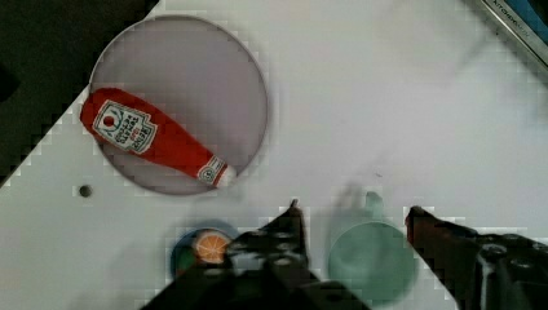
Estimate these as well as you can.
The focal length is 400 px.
the spot at (323, 113) distance to camera (millimeters) ... 575
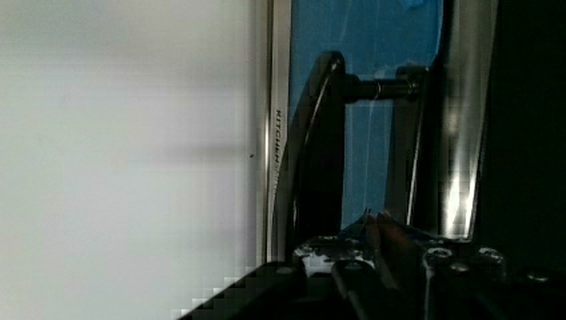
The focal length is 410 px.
the spot at (481, 275) distance to camera (millimeters) ... 110
